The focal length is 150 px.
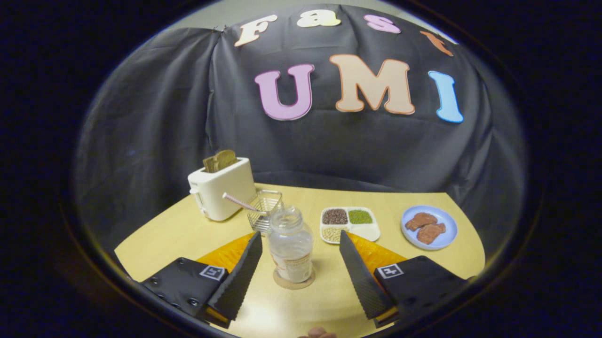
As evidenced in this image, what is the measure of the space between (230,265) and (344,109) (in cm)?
66.8

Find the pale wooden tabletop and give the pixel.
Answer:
[169, 234]

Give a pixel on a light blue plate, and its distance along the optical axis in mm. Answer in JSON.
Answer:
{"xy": [429, 227], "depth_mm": 299}

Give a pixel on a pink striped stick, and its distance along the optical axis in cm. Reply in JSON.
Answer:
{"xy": [240, 203], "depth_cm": 30.4}

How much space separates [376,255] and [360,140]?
0.604m

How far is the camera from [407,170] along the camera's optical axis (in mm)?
586

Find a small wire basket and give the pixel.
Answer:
(266,210)

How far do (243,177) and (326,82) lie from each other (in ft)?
1.828

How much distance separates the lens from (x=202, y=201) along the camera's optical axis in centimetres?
39.0

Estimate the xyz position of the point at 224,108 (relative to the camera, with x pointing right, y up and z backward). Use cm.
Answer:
(-48.9, 46.3, -76.5)

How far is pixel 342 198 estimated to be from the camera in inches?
20.10

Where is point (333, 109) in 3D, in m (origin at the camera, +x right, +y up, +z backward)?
(0.122, 0.321, -0.594)

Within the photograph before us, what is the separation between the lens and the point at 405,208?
42.1 cm

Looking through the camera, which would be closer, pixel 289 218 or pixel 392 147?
pixel 289 218

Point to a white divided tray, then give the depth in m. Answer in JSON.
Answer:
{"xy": [350, 225], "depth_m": 0.364}

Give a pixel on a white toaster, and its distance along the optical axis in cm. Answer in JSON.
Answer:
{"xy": [221, 188], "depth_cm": 40.2}

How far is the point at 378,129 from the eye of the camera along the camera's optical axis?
56.6cm

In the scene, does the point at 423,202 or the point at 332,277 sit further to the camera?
the point at 423,202

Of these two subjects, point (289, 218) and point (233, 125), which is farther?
point (233, 125)

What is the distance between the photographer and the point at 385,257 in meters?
0.085

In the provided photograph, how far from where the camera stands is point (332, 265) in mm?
268

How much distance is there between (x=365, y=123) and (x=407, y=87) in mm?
284

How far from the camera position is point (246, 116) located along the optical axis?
0.754m
